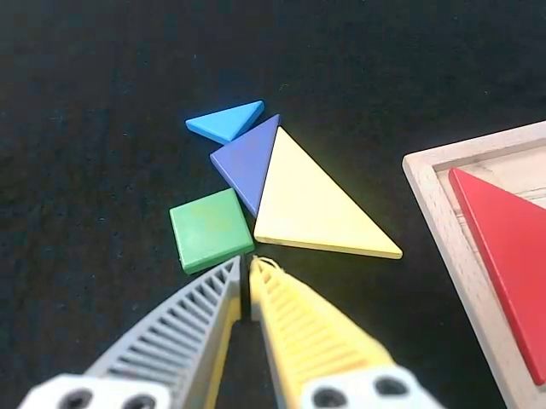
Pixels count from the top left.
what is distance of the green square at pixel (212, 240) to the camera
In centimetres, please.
18 cm

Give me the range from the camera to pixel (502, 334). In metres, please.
0.14 m

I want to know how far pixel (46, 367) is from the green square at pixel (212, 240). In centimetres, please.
9 cm

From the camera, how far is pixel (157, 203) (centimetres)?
20 cm

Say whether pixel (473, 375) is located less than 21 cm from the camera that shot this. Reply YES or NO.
YES

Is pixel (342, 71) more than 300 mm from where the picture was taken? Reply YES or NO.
NO

